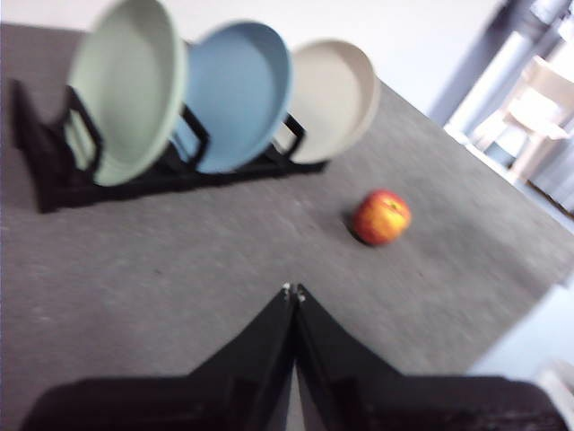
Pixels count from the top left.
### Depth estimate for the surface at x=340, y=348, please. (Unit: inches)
In this image, the depth of the surface at x=340, y=348 is roughly 3.5 in.

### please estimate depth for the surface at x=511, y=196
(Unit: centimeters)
Looking through the camera, the surface at x=511, y=196 is about 89.9 cm away.

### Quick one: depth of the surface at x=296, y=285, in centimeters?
Relative to the camera, the surface at x=296, y=285 sits at a depth of 45.9 cm.

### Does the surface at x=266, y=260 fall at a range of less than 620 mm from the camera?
Yes.

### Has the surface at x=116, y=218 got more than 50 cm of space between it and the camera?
No.

